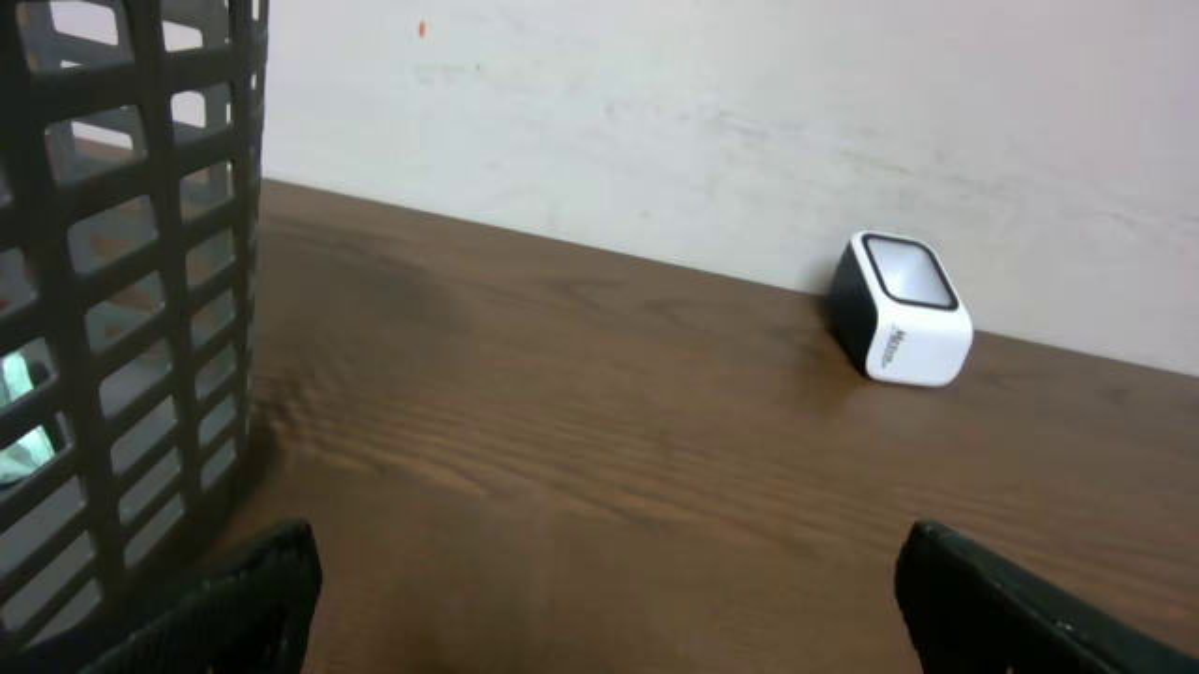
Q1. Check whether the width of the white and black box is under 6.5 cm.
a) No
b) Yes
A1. a) No

